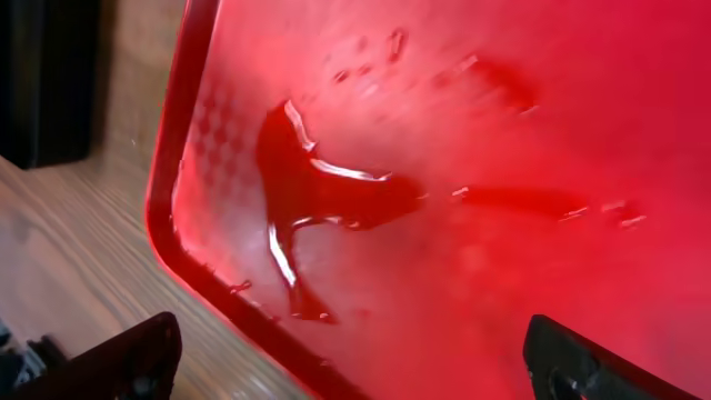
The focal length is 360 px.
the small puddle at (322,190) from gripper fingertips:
13.1 centimetres
